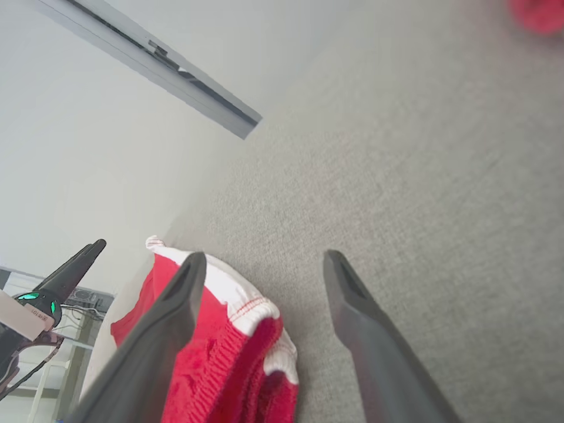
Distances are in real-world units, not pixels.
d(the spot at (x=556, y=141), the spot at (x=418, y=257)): 6.8 cm
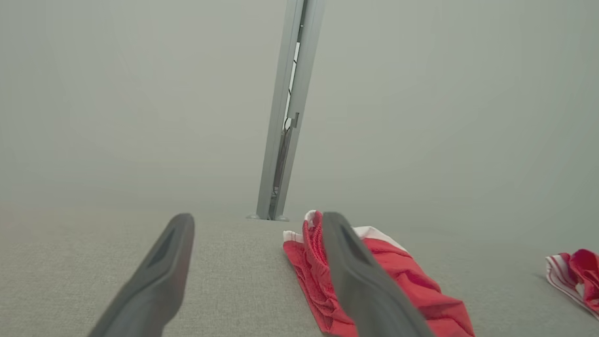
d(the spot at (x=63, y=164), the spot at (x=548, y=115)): 116.1 cm
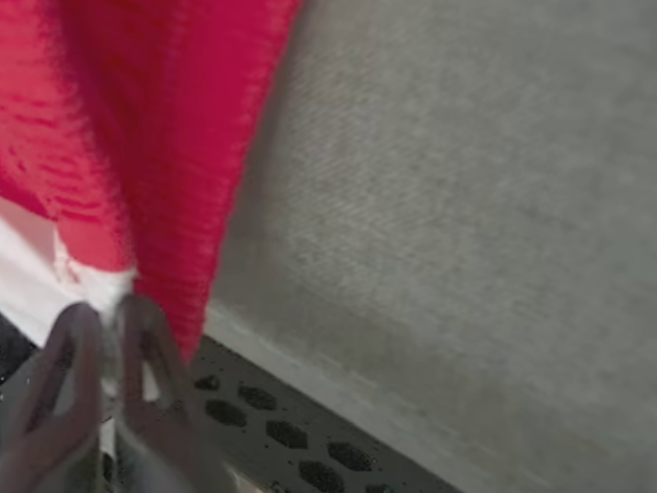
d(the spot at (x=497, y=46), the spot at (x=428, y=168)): 1.7 cm
